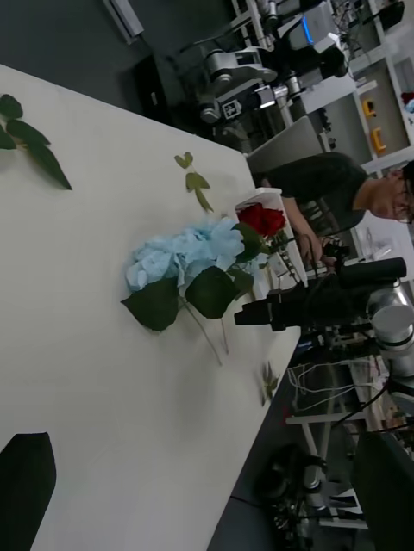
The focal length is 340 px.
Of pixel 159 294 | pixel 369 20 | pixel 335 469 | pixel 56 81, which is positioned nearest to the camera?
pixel 159 294

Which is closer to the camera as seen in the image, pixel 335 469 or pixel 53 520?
pixel 53 520

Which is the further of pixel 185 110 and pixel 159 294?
pixel 185 110

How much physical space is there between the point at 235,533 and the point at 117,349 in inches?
76.50

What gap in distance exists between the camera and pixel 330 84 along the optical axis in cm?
270.4

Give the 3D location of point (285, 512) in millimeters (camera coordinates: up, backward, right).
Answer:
(-1522, -2142, 517)

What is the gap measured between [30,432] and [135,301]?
214 millimetres

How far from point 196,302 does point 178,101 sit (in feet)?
7.066

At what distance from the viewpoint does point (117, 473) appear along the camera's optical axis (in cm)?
40.2

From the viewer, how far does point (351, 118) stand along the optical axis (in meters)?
5.121

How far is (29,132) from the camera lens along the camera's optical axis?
41.5cm

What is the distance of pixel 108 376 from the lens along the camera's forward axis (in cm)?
43.0

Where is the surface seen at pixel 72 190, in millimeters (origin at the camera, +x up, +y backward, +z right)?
(117, -462, -182)

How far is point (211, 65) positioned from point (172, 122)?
0.402 meters

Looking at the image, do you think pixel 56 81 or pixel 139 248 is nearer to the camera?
pixel 139 248

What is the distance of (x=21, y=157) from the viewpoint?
40.4cm

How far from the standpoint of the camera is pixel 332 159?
4.339 ft

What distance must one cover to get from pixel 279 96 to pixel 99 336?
217.6 centimetres

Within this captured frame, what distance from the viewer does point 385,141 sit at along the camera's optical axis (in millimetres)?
5008

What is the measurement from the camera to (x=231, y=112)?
2014 millimetres

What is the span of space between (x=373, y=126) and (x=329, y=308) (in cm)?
555.9

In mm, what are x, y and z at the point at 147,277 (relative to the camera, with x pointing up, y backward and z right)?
(-3, -514, -88)

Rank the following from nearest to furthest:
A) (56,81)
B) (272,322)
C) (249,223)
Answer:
(272,322) < (249,223) < (56,81)
